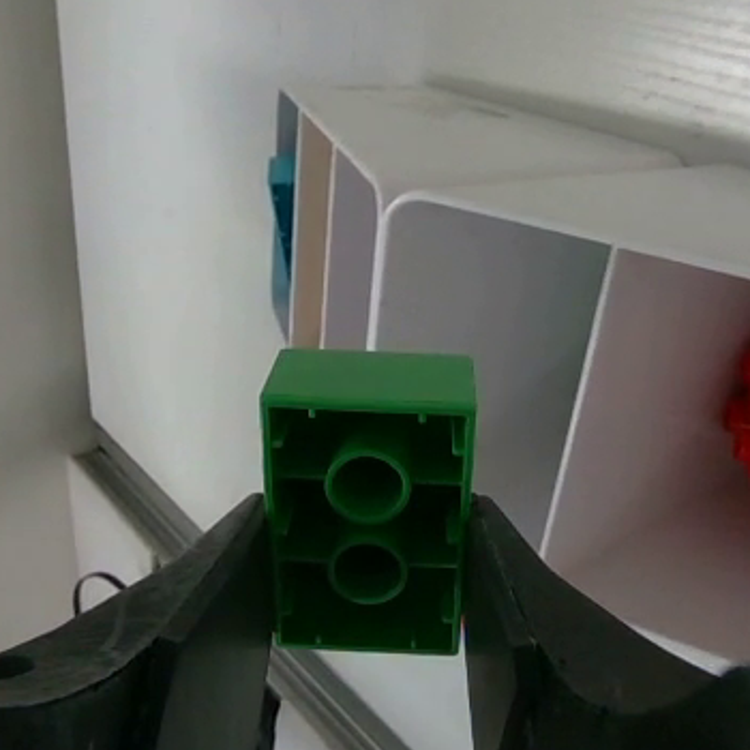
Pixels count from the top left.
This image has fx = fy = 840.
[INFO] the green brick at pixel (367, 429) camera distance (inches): 5.0
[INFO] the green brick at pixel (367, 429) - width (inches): 1.2
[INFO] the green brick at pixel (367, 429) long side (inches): 1.9
